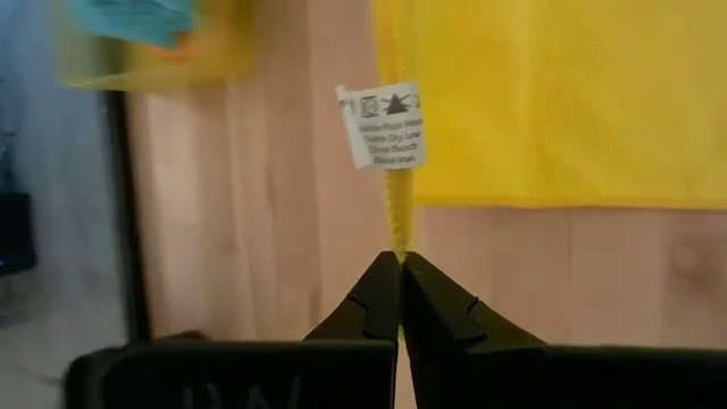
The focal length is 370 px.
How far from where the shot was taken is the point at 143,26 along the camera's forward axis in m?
0.292

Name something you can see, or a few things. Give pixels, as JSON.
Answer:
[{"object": "white care label", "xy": [385, 126]}]

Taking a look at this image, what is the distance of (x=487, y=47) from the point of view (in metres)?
0.236

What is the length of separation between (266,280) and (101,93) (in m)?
0.279

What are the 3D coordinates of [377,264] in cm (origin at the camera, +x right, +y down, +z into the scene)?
(0.3, 1.4, 9.4)

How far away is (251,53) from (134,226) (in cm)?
24.1

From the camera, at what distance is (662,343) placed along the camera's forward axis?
21.8 centimetres

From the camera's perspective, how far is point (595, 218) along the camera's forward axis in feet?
0.741

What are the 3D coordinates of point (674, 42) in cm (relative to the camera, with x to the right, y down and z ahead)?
(16.7, -9.0, 19.8)

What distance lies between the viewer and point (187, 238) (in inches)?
15.17

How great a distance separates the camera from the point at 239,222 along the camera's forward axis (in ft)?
1.154

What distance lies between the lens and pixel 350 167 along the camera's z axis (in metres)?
0.295

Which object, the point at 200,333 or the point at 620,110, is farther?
the point at 200,333

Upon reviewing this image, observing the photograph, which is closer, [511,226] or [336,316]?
[336,316]

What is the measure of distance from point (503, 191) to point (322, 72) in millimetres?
169

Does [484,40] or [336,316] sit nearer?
[336,316]

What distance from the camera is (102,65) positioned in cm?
36.2

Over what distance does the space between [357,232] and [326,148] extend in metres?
0.073
